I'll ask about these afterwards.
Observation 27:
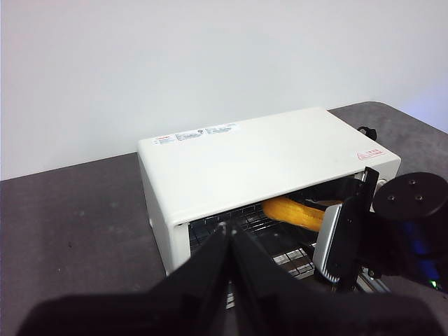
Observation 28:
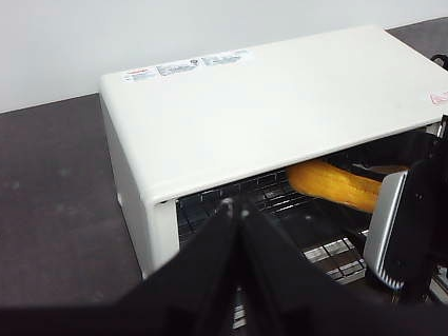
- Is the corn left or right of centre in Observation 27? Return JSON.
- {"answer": "right"}
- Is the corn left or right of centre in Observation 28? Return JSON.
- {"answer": "right"}
